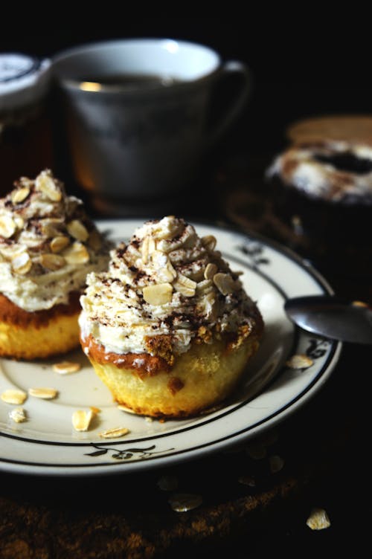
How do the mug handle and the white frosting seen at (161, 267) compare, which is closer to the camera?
the white frosting
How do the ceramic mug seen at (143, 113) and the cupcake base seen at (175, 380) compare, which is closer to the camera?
the cupcake base
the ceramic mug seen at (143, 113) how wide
0.097 m
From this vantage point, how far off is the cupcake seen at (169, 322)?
0.393 m
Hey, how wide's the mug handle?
0.022 m
